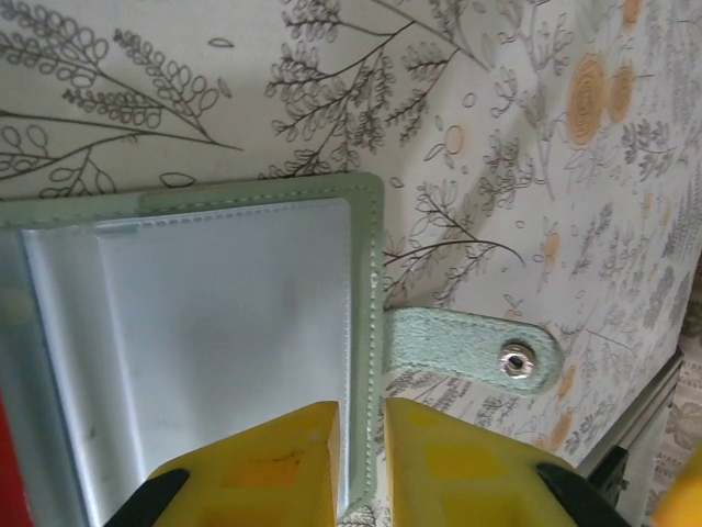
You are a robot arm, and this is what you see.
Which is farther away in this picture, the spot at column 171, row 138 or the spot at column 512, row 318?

the spot at column 512, row 318

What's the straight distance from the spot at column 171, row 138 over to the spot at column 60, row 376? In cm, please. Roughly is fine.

5 centimeters

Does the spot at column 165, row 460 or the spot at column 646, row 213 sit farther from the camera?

the spot at column 646, row 213

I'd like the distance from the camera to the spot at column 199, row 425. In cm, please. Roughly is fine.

9 centimeters

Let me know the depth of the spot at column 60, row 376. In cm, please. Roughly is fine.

7 centimeters

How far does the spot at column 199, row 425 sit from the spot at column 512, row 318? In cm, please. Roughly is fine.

14 centimeters

